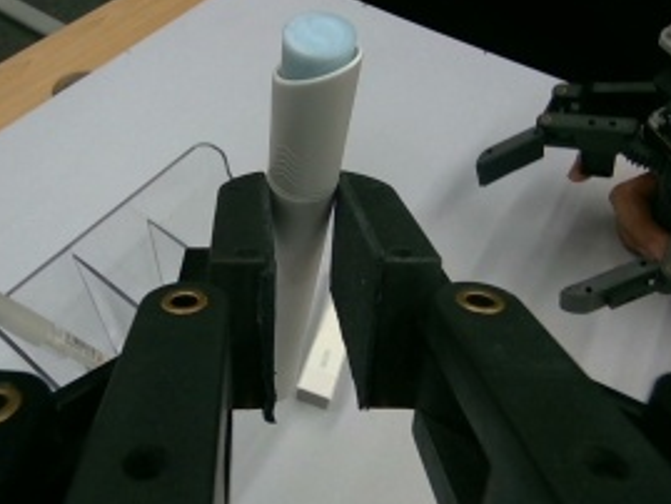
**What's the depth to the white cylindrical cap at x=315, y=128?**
9.3 cm

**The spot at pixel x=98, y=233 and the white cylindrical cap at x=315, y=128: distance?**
16.9 cm

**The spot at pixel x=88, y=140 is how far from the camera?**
39.1 cm

